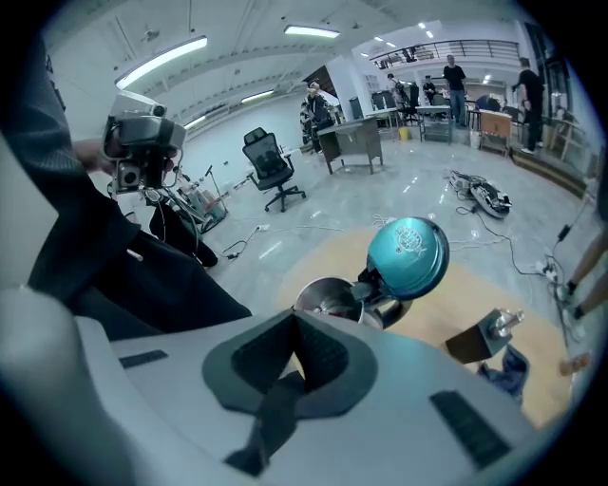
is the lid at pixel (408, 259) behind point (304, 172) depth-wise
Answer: no
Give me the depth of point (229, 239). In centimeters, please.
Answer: 210.0
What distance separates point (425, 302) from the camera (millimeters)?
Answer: 266
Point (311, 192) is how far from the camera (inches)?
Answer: 82.9
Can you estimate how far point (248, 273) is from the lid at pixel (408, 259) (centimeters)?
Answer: 144.2
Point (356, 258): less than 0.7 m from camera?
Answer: yes
